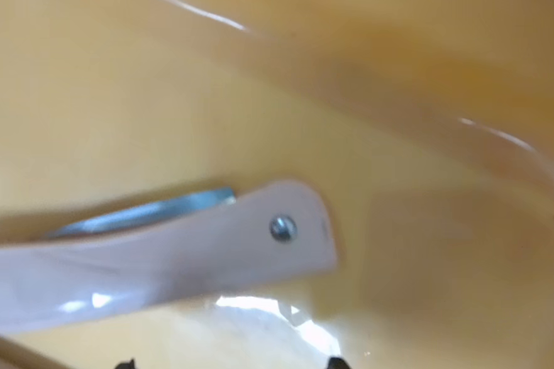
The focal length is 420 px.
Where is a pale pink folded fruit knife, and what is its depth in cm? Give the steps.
Location: (143, 260)
Endpoints: (129, 207), (149, 308)
Apparent size = √((149 − 129)² + (308 − 207)²) = 103 px
Physical size ≈ 2.6 cm
Distance from the camera = focal length × physical size / apparent size = 420 × 2.6 / 103 = 10.6 cm
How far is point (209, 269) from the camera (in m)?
0.108
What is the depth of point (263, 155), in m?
0.102
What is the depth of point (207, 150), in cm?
10.3
